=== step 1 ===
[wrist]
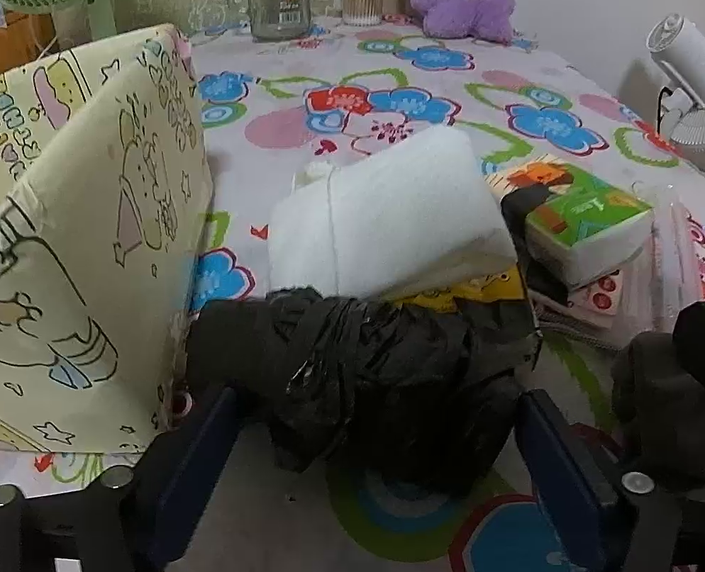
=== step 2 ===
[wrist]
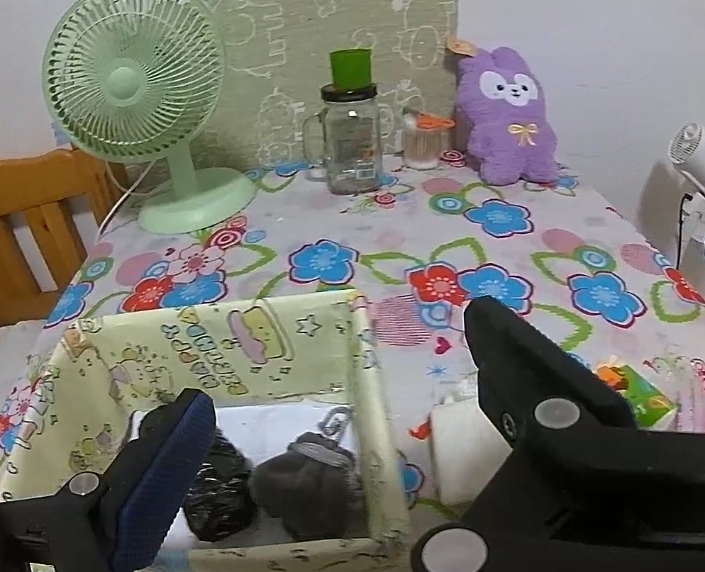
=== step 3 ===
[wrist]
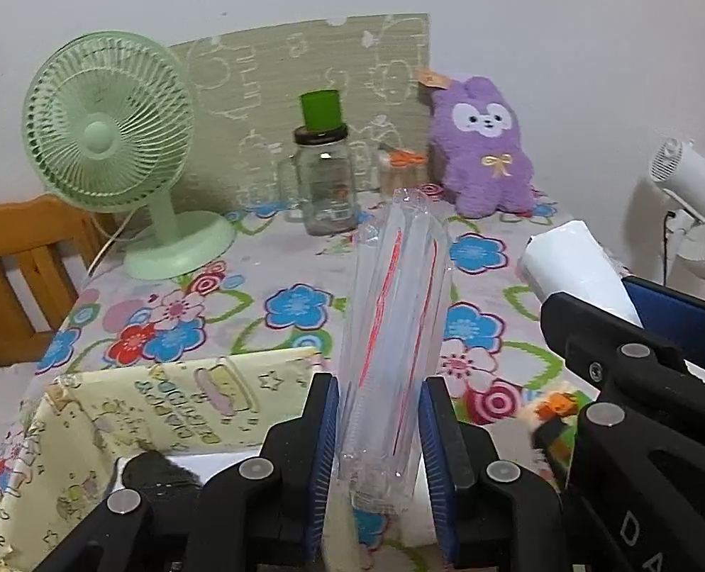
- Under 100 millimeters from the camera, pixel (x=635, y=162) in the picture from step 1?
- no
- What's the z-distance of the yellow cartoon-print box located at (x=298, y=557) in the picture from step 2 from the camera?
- 133 millimeters
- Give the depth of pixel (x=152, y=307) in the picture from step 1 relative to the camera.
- 123 millimeters
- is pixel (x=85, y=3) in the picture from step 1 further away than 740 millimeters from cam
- no
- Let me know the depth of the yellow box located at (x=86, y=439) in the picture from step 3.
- 259 millimeters
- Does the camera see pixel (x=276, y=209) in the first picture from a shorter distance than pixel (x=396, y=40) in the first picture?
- yes
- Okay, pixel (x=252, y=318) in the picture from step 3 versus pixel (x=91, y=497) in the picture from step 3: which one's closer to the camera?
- pixel (x=91, y=497) in the picture from step 3
